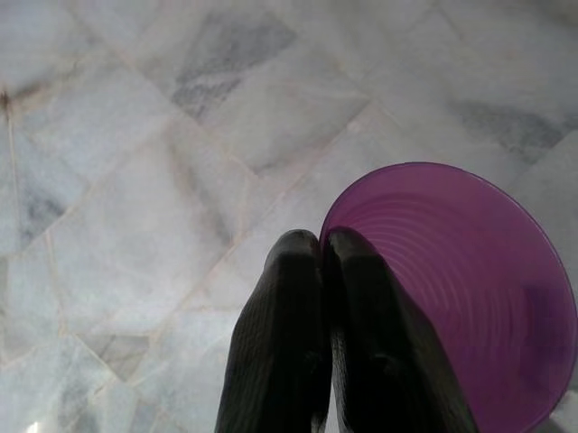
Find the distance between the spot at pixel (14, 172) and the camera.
Roughly 74.8 cm.
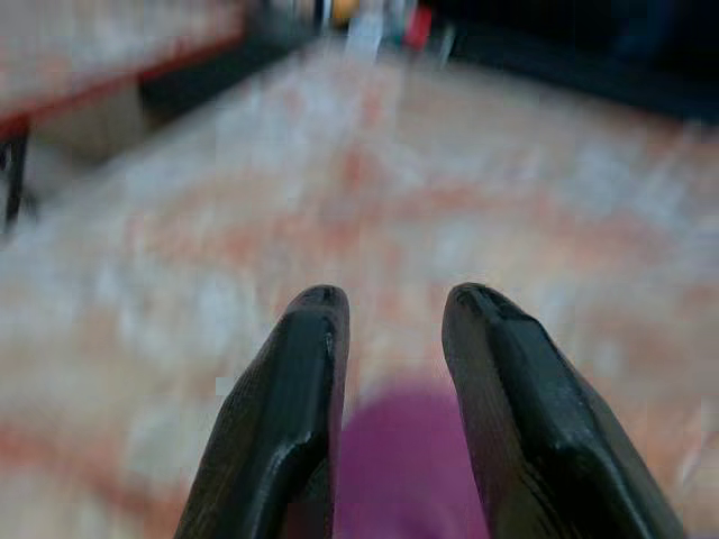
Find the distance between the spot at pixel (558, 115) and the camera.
Roughly 82.0 cm.
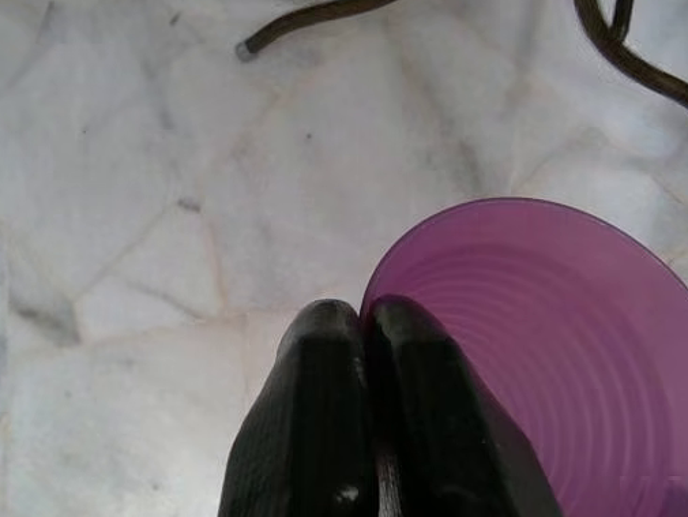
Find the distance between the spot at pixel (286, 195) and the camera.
Roughly 74.4 cm.
